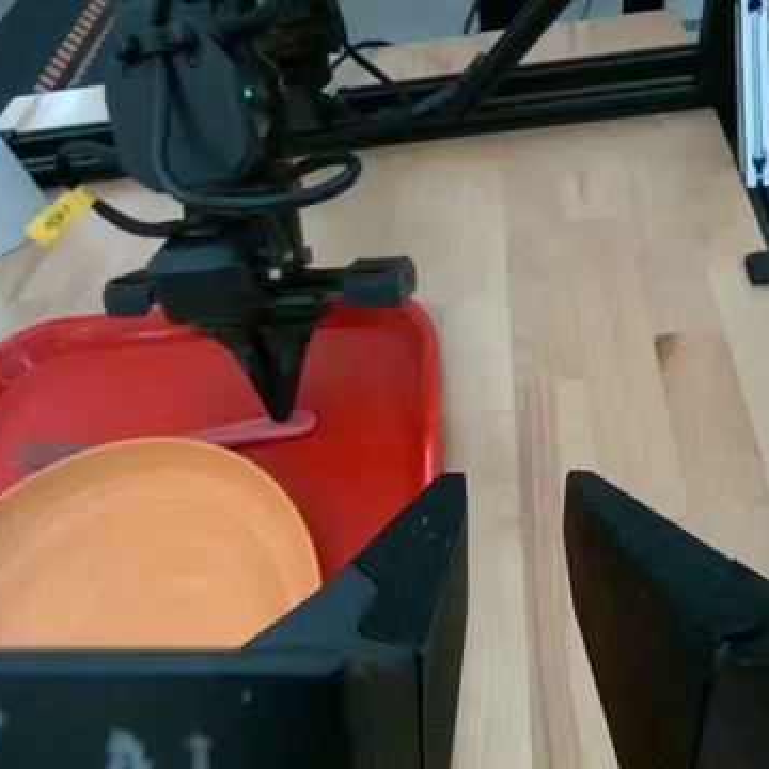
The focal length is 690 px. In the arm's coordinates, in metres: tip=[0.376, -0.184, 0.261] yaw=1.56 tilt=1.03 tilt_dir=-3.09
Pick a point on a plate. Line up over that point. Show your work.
Plate: at (139, 552)
Where the gripper would land: below the image
Error right in the image ≈ -0.226 m
Error up in the image ≈ 0.132 m
Image right, in the arm's axes = (cos(yaw), sin(yaw)) = (cos(1.56), sin(1.56)) = (0.011, 1.000)
Image up, in the arm's axes = (-sin(yaw), cos(yaw)) = (-1.000, 0.011)
Move = error right · image right + error up · image up = -0.226 · (0.011, 1.000) + 0.132 · (-1.000, 0.011) = (-0.134, -0.225) m
New position = tip + move = (0.376, -0.184) + (-0.134, -0.225) = (0.242, -0.409) m
Distance to move = √((-0.134)² + (-0.225)²) = 0.262 m
Lined up before the move (within 0.02 m)? 0.262 ≥ 0.02, so no
